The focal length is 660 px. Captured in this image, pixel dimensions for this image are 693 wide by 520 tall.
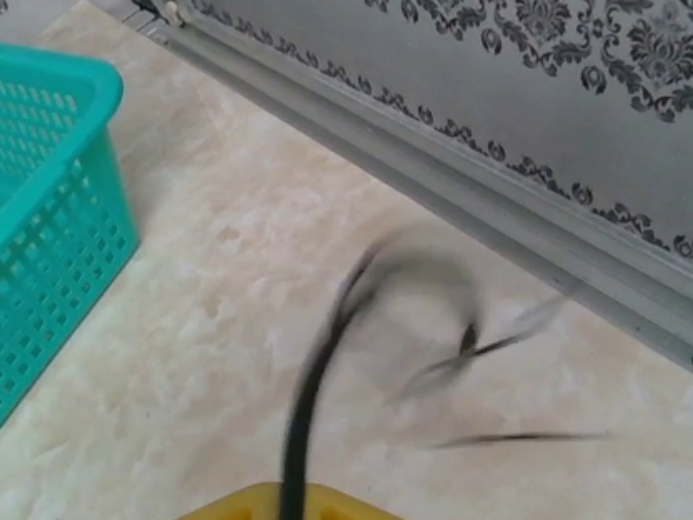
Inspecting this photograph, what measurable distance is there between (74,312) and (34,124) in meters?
0.12

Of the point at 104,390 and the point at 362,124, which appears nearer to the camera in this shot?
the point at 104,390

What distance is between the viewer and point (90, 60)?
12.37 inches

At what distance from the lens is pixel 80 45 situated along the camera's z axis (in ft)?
1.78

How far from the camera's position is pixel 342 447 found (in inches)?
11.06

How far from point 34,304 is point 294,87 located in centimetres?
25.3

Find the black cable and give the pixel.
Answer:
(310, 380)

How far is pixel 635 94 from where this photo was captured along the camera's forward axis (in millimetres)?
300

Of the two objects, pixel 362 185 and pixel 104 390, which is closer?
pixel 104 390

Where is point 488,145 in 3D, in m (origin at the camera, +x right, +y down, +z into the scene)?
(0.086, -0.069, 0.408)

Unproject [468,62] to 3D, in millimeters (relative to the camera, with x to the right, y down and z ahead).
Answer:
(67, -109, 371)

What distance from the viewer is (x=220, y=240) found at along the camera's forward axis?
36.9 centimetres

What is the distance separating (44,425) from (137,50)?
319 mm

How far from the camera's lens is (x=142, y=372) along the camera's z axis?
0.33 metres

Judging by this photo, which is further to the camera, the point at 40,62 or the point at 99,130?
the point at 40,62

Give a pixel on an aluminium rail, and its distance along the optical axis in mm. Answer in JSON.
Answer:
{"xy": [452, 180], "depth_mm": 399}

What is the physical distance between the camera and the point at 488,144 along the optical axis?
0.41 meters

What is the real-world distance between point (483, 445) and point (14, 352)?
224 mm

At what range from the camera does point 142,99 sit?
472 millimetres
